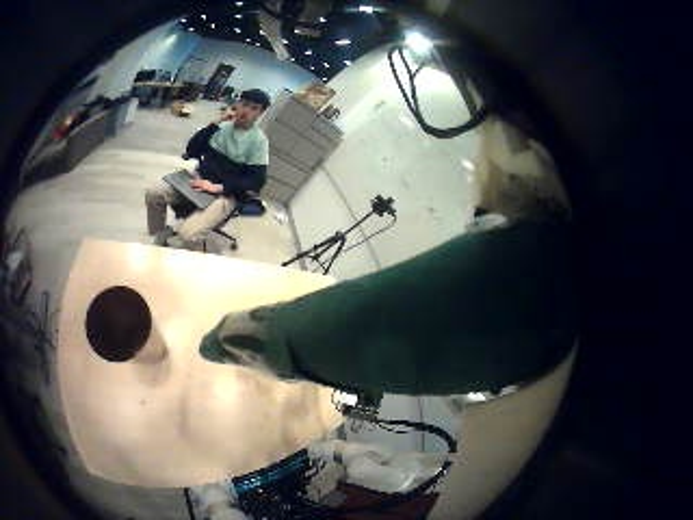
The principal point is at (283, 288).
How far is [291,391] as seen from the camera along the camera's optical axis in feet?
1.702

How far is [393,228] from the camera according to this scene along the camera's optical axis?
1.042 metres

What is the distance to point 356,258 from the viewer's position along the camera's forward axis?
4.339 feet

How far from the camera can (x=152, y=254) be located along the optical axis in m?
0.428

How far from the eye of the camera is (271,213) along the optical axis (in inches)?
81.23

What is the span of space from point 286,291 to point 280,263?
1087 mm

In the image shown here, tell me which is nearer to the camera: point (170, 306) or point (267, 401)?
point (170, 306)

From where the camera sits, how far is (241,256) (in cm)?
147.9

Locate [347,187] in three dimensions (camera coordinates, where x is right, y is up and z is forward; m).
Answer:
(0.612, 1.016, 1.401)

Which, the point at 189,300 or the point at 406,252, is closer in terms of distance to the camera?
the point at 189,300

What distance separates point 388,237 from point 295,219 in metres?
1.312

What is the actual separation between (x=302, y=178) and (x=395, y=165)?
1.259 metres

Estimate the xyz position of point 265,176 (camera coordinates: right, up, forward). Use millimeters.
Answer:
(-132, 699, 880)

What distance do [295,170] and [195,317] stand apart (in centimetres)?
211.9

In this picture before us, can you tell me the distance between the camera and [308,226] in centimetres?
185.5

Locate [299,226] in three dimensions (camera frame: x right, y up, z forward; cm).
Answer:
(17.2, 79.6, 198.7)

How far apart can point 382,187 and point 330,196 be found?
60.9cm

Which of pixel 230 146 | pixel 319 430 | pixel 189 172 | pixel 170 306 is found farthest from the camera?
pixel 189 172

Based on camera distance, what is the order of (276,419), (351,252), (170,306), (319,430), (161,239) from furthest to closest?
(351,252)
(161,239)
(319,430)
(276,419)
(170,306)

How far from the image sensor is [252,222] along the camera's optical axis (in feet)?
5.807

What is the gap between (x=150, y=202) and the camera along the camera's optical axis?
0.630m

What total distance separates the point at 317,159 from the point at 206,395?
93.97 inches

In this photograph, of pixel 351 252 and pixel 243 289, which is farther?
pixel 351 252
